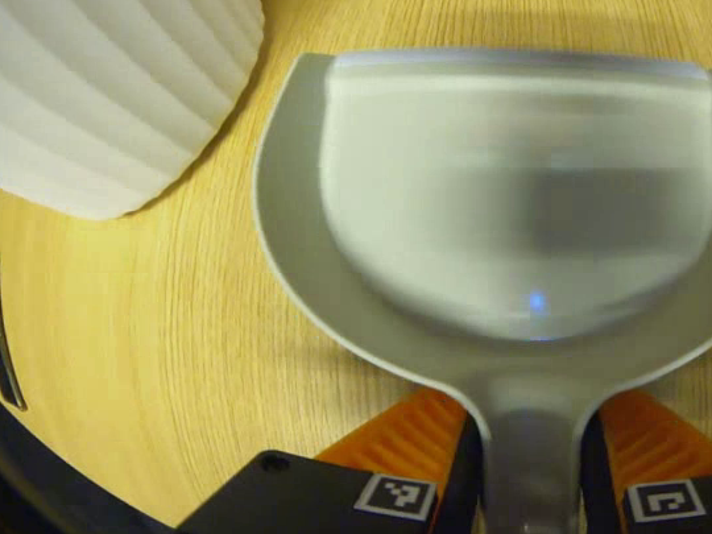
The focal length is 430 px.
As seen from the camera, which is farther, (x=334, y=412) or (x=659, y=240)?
(x=334, y=412)

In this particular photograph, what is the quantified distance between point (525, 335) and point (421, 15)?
8.06 inches

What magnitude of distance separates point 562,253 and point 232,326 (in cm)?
16.1

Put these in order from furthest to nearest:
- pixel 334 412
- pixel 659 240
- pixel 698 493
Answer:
pixel 334 412, pixel 659 240, pixel 698 493

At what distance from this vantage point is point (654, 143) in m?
0.135

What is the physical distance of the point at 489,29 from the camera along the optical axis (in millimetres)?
189

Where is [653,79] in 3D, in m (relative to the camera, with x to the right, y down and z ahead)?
(0.121, -0.091, 0.129)

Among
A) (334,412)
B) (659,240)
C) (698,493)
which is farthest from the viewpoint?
(334,412)

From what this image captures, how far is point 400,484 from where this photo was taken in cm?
8.3

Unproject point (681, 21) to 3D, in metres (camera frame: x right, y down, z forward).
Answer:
(0.179, -0.168, 0.153)

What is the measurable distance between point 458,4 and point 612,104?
0.124 meters

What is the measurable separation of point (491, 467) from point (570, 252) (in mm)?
99

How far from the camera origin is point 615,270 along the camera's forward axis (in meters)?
0.142

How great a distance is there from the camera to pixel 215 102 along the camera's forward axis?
0.207m

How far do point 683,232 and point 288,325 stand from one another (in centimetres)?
18.2

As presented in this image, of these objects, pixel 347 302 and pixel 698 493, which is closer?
pixel 698 493

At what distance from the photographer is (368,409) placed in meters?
0.181

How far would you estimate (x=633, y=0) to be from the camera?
16.2 cm

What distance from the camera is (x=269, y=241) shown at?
0.148 m

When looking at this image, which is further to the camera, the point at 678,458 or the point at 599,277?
the point at 599,277

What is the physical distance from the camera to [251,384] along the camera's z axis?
203mm

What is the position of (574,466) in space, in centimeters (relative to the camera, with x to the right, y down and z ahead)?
(5.1, 6.4, 9.2)

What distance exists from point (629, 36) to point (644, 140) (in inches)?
3.66
